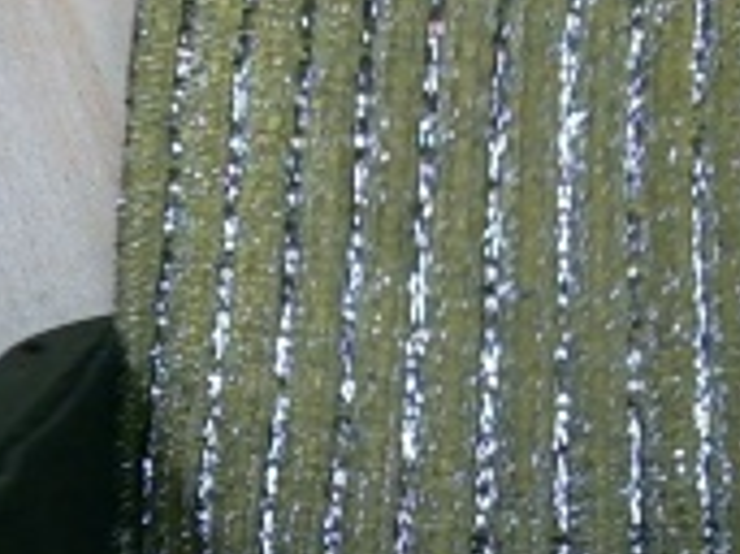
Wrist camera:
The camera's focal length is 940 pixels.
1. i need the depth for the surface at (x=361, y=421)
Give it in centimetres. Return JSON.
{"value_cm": 8.2}
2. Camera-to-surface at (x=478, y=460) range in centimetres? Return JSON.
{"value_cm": 8.0}
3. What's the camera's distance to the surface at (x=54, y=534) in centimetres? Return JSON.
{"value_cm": 7.5}
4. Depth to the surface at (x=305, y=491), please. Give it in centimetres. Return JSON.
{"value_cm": 8.2}
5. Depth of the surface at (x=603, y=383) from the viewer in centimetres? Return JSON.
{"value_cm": 8.0}
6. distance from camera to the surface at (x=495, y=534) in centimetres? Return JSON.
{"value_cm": 7.9}
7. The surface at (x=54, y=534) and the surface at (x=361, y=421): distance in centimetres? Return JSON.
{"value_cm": 2.6}
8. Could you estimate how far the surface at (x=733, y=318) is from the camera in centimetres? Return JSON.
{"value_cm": 8.0}
